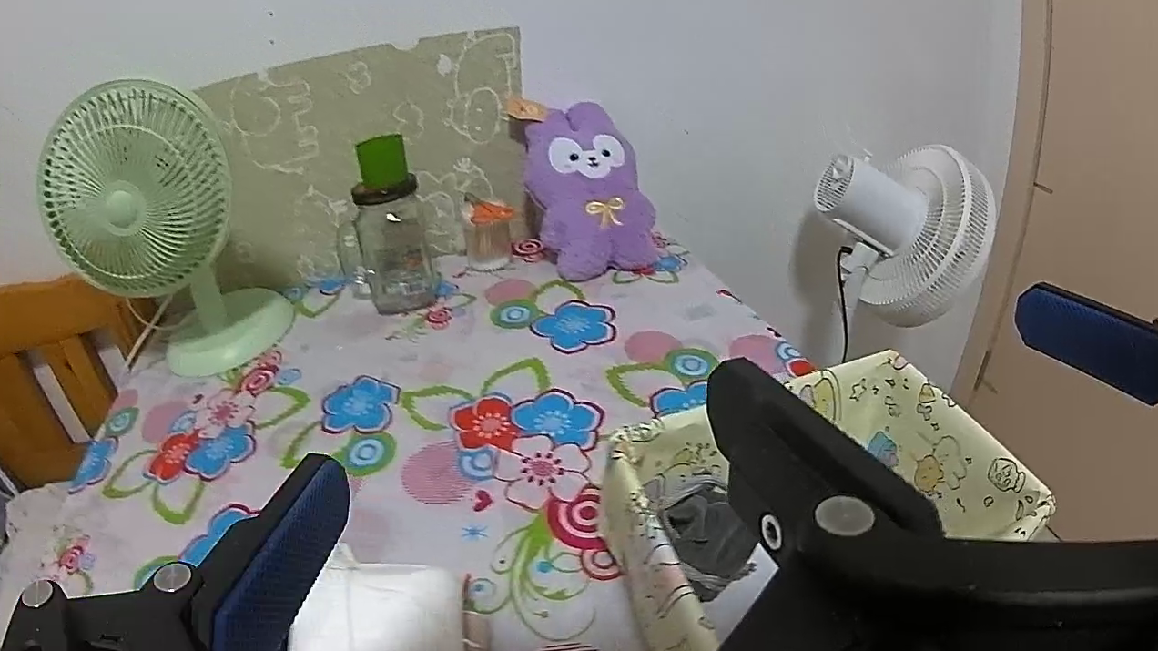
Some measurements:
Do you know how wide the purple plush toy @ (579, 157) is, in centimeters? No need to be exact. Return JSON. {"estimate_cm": 12}
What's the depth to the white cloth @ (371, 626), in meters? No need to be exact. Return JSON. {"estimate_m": 0.22}
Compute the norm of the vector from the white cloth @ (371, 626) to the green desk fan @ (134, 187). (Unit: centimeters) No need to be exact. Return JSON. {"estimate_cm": 40}
